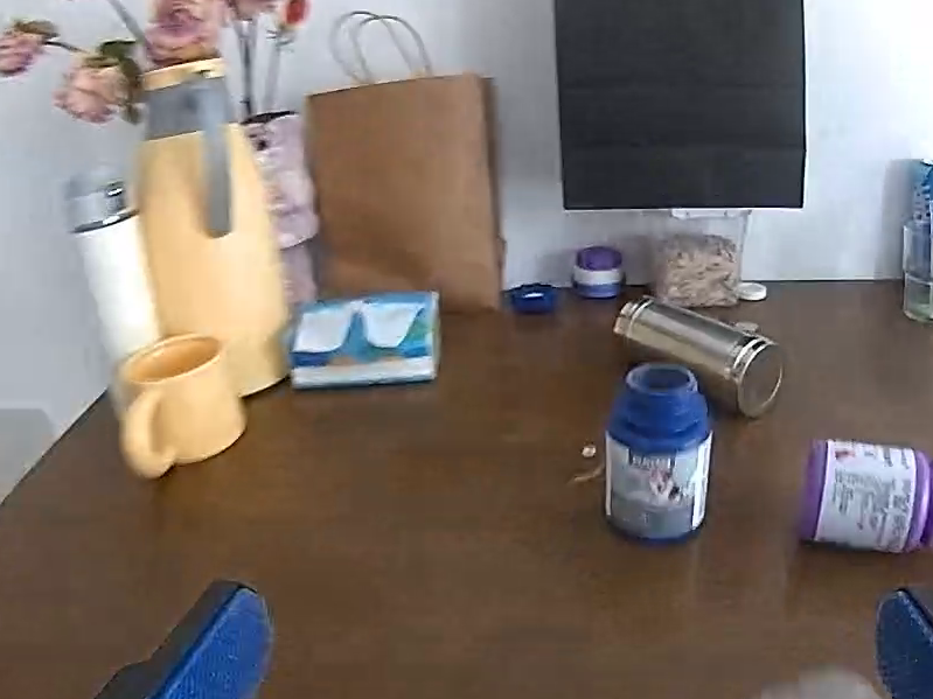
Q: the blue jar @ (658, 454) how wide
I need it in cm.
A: I'd say 6.4 centimetres.
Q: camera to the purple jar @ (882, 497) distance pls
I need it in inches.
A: Approximately 14.8 inches.
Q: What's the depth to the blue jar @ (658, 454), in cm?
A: About 40.1 centimetres from the camera.
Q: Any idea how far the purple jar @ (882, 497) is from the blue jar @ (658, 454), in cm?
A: Straight line: 13.2 centimetres.
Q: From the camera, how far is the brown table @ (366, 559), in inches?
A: Somewhere near 16.6 inches.
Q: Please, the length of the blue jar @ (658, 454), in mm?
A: It measures roughly 109 millimetres.
